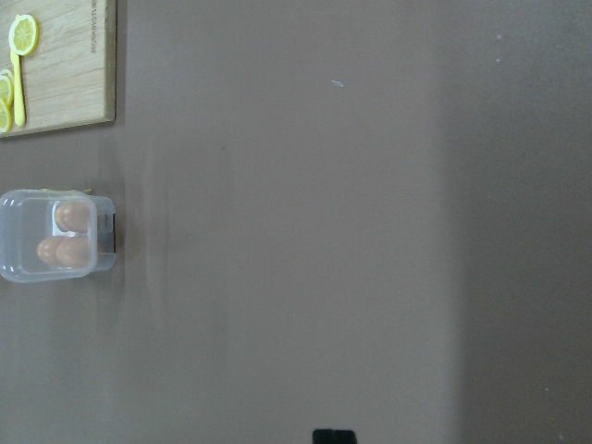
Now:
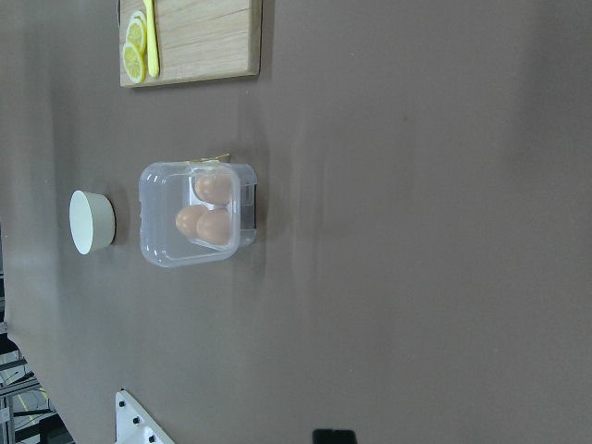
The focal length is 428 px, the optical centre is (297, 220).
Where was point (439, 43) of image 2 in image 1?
[241, 94]
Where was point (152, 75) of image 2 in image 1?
[18, 124]
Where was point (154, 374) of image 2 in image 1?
[19, 422]
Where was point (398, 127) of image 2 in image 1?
[219, 155]
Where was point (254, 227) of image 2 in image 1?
[114, 251]
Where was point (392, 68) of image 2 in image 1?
[212, 112]
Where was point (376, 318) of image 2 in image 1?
[213, 311]
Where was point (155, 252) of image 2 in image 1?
[12, 269]
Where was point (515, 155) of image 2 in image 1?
[292, 169]
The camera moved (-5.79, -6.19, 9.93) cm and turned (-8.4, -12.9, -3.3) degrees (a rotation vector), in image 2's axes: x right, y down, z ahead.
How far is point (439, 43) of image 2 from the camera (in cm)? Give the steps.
In image 1: (241, 94)
Lens distortion: small
Without the rotation = (241, 94) rotated by (8.4, 12.9, 3.3) degrees = (347, 22)
Parallax in x = 347 − 439 = -92 px
Pixels from centre = 347 − 297 = 50 px
Depth = (focal length × move right − pixels from centre × move ahead) ÷ parallax = (428 × (-5.79) − 50 × 9.93) ÷ (-92) = (-2478.12 − 496.5) ÷ (-92) = -2974.62 ÷ (-92) = 32.3 cm
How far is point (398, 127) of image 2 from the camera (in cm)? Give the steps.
In image 1: (219, 155)
Lens distortion: small
Without the rotation = (219, 155) rotated by (8.4, 12.9, 3.3) degrees = (321, 88)
Parallax in x = 321 − 398 = -77 px
Pixels from centre = 321 − 297 = 24 px
Depth = (focal length × move right − pixels from centre × move ahead) ÷ parallax = (428 × (-5.79) − 24 × 9.93) ÷ (-77) = (-2478.12 − 238.32) ÷ (-77) = -2716.44 ÷ (-77) = 35.3 cm
